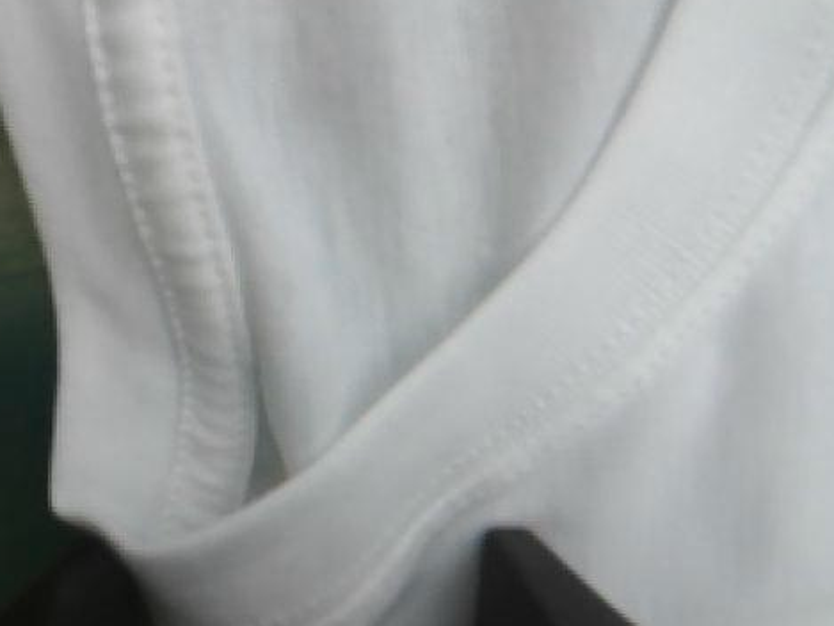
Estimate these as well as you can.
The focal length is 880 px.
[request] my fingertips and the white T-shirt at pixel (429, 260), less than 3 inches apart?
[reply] yes
